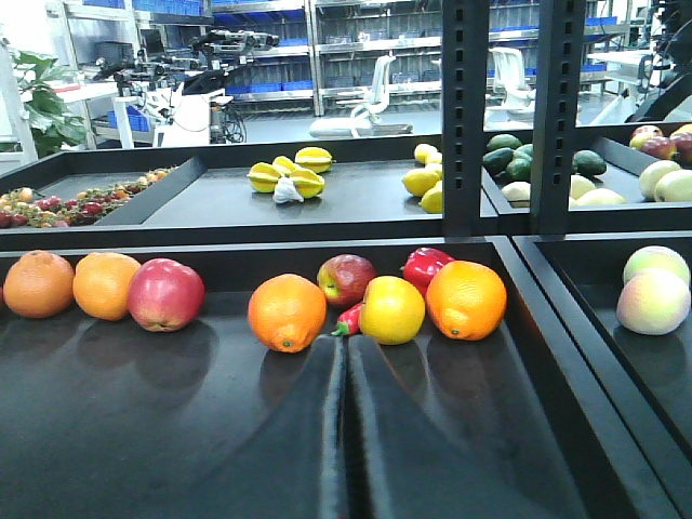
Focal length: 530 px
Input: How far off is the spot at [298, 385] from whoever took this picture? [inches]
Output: Maybe 3.7 inches.
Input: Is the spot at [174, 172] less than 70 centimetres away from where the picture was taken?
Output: No.
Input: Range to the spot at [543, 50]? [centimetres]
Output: I'd estimate 70.4 centimetres.
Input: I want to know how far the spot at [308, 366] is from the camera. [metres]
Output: About 0.100 metres from the camera.
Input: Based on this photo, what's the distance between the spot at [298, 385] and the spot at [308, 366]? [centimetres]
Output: Roughly 0.7 centimetres in a straight line.
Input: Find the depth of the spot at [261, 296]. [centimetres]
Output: Roughly 63.6 centimetres from the viewpoint.
